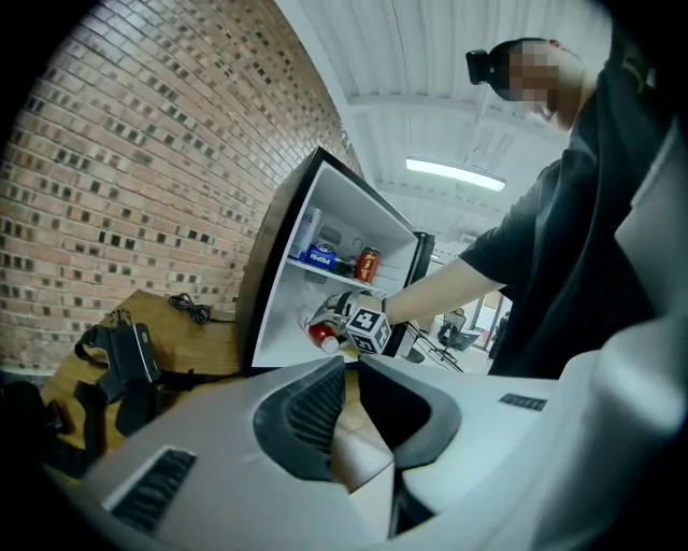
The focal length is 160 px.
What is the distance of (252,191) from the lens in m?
0.918

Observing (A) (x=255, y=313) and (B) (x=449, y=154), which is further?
(B) (x=449, y=154)

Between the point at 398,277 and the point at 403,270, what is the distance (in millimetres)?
29

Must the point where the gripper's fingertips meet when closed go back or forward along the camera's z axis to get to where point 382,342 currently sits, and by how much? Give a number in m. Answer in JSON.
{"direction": "forward", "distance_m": 0.223}

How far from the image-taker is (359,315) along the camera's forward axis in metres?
0.357

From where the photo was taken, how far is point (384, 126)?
173.5 centimetres

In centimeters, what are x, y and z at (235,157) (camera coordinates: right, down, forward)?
(-66.2, -69.1, 72.6)

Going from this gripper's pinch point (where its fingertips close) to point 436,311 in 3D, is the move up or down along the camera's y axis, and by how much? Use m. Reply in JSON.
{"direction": "down", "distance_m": 0.036}

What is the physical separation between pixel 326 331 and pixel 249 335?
20.4cm

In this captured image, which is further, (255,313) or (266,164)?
(266,164)

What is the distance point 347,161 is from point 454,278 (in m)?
2.127

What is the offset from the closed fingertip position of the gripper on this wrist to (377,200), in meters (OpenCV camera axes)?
(0.072, -0.249, 0.297)

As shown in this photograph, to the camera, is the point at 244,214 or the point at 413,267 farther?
the point at 244,214

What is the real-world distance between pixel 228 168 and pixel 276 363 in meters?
1.048

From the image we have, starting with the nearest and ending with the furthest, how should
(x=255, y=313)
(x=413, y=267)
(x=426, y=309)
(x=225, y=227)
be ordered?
(x=255, y=313), (x=426, y=309), (x=413, y=267), (x=225, y=227)

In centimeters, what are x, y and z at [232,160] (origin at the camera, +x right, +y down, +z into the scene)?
(-67.3, -66.5, 71.8)

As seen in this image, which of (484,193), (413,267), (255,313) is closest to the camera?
(255,313)

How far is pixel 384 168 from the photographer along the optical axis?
8.626 feet

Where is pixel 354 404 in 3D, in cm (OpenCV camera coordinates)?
(1.6, 32.5, 34.2)

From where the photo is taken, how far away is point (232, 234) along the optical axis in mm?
901

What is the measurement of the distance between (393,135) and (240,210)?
225.7 cm

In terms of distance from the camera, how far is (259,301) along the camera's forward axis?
0.274m

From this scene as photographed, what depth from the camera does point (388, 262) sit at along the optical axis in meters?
0.583

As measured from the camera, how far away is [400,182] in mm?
2870

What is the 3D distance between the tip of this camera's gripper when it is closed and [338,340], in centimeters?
34.0

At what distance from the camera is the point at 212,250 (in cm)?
80.5

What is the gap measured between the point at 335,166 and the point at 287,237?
19.0 centimetres
